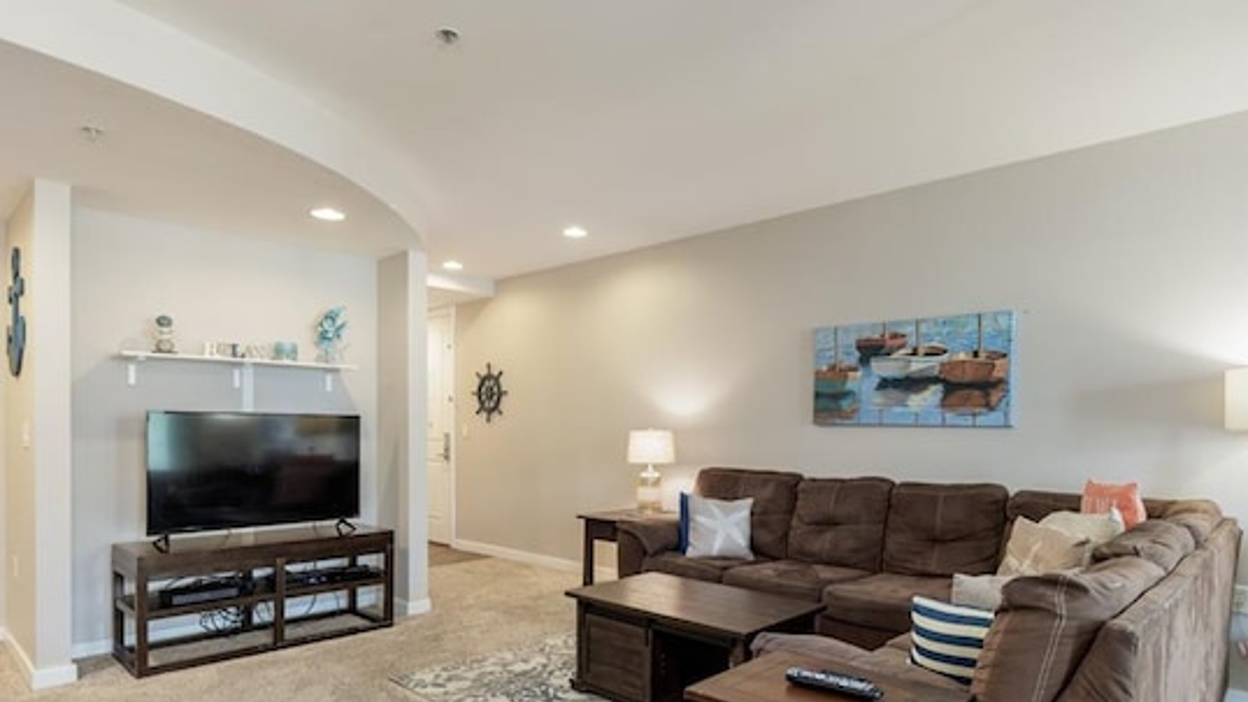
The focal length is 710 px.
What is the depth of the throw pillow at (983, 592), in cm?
224.6
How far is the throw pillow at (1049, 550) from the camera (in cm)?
287.5
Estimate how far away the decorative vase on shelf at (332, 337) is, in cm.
468.0
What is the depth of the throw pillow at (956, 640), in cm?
191.2
